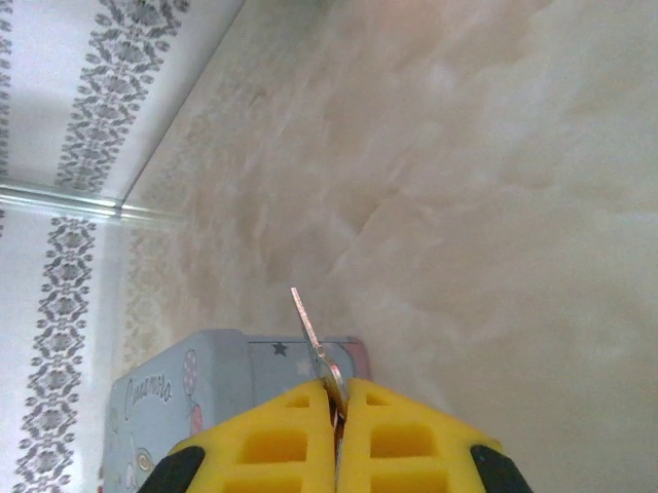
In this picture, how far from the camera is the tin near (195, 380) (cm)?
Somewhere near 14.8 centimeters.
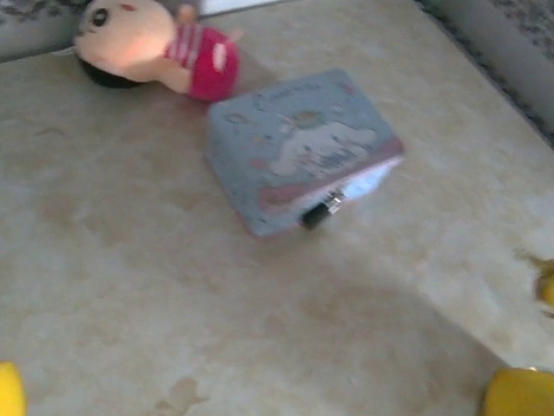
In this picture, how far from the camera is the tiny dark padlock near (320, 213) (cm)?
Somewhere near 47.6 centimeters.
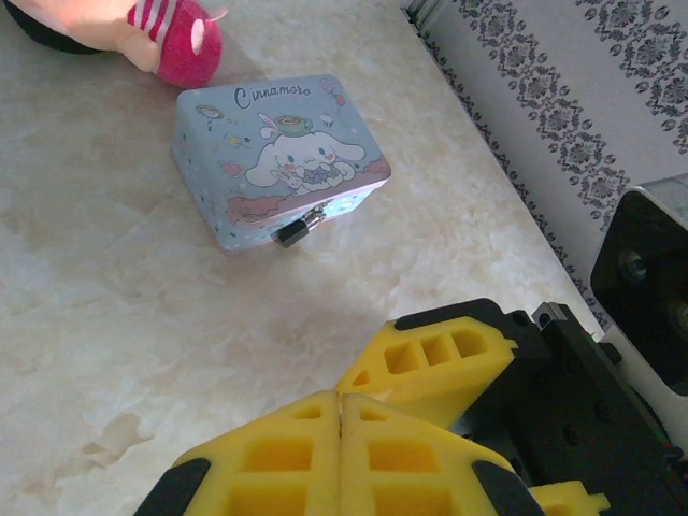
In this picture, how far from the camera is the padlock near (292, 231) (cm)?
Somewhere near 39.3 centimeters.
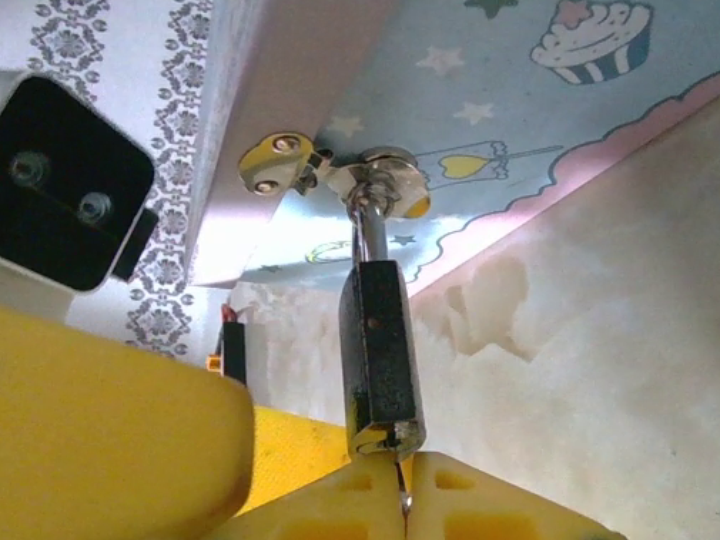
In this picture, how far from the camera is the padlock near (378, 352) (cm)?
Somewhere near 9.1 centimeters.
